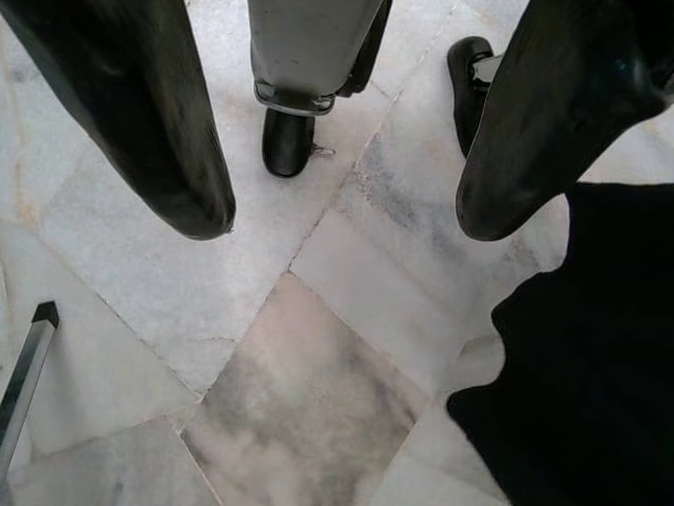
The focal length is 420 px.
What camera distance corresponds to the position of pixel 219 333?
639mm

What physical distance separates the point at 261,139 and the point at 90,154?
0.799 feet

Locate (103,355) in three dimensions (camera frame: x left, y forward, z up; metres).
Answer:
(0.341, 0.616, -0.150)

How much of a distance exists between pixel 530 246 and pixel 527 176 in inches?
27.45

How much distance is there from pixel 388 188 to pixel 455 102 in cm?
16.8

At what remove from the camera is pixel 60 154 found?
0.601 m

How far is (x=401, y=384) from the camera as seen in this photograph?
0.684m

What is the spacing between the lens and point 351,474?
67.9 centimetres

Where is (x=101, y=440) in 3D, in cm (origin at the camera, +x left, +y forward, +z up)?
(34.8, 61.9, -27.7)

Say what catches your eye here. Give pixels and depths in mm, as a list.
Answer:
- marble floor (317, 402): 665 mm

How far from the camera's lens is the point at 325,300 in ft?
2.163

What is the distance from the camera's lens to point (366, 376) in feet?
2.213

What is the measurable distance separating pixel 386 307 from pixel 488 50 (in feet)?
1.346

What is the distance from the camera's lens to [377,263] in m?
0.668

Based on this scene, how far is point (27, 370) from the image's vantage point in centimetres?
51.3
